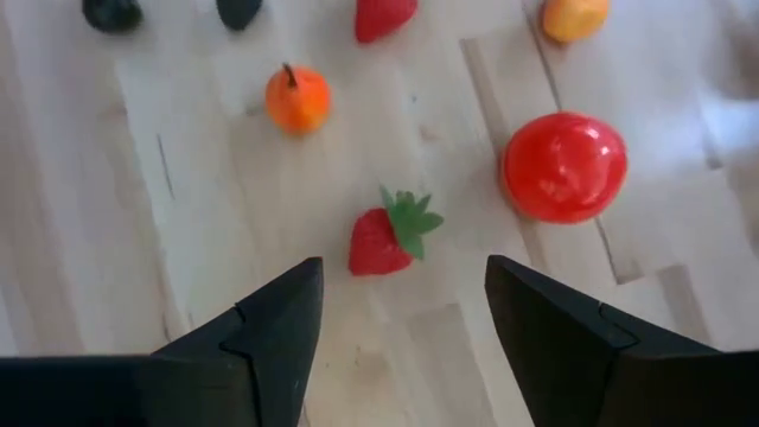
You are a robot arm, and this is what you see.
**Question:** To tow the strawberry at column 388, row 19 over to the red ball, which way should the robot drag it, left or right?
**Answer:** right

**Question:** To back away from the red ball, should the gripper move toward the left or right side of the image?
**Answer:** left

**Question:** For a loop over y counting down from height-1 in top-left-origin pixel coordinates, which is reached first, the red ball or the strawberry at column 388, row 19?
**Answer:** the red ball

